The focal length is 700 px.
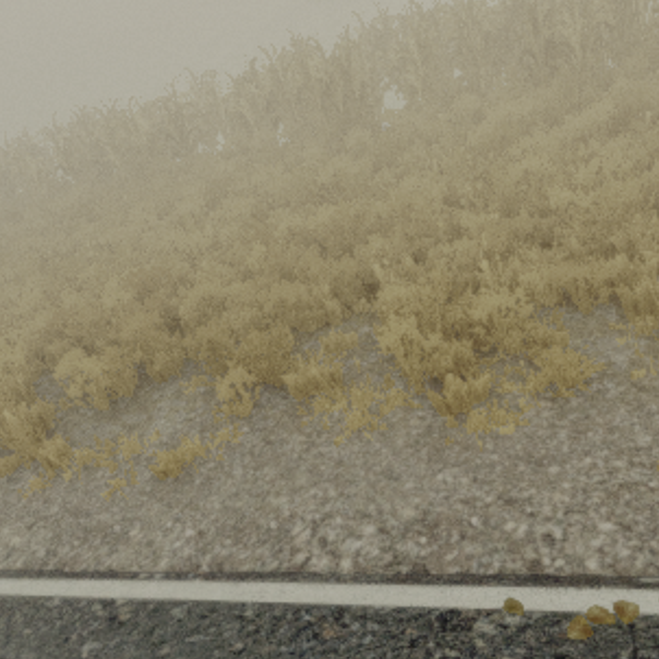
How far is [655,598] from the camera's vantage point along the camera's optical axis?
12.4ft

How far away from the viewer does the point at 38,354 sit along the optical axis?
388 inches

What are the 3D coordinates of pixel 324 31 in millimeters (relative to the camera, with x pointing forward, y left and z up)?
(30840, 436, 12826)

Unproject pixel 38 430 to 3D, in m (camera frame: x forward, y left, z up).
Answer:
(7.29, 3.21, -1.11)

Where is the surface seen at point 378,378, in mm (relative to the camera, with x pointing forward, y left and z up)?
(6554, -416, -464)

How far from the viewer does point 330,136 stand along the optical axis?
13.7m

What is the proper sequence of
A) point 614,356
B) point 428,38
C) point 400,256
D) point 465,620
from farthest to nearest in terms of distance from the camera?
point 428,38 > point 400,256 > point 614,356 > point 465,620

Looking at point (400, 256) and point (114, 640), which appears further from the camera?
point (400, 256)

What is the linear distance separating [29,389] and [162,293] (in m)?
2.26

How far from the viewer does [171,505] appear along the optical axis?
231 inches

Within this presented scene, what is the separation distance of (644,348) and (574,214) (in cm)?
188

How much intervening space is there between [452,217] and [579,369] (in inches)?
151

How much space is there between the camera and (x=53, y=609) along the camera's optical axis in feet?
16.2

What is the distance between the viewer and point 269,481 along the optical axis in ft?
18.9

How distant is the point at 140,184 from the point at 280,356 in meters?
10.3

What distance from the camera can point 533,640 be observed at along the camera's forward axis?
3.75 meters

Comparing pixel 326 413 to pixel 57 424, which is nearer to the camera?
pixel 326 413

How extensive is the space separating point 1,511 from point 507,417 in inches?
192

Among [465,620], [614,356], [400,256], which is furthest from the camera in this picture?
[400,256]

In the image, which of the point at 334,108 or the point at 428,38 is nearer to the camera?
the point at 428,38

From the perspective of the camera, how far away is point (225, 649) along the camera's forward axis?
166 inches

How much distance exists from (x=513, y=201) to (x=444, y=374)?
3.30 metres
